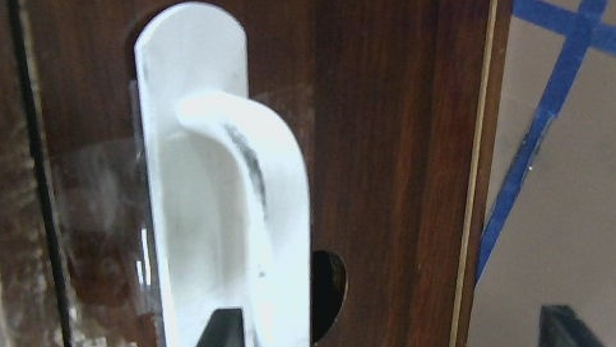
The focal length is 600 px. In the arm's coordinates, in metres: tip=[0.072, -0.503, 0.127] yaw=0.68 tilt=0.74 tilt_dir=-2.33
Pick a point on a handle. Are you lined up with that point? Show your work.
Handle: pixel (249, 248)
Where the gripper would land if lowered straight down: (586, 205)
Offset right in the picture ≈ -0.011 m
Offset up in the picture ≈ 0.031 m (measured in the arm's xy plane; from this camera angle, the point appears below the landing spot)
Picture right, in the arm's axes = (cos(yaw), sin(yaw)) = (cos(0.68), sin(0.68)) = (0.778, 0.629)
Picture up, in the arm's axes = (-sin(yaw), cos(yaw)) = (-0.629, 0.778)
Move = offset right * picture right + offset up * picture up = -0.011 * (0.778, 0.629) + 0.031 * (-0.629, 0.778) = (-0.028, 0.017) m
New position = tip + move = (0.072, -0.503) + (-0.028, 0.017) = (0.044, -0.486) m
Length of the move = sqrt((-0.028)^2 + 0.017^2) = 0.033 m
Lined up (within 0.02 m)? 0.033 >= 0.02, so no
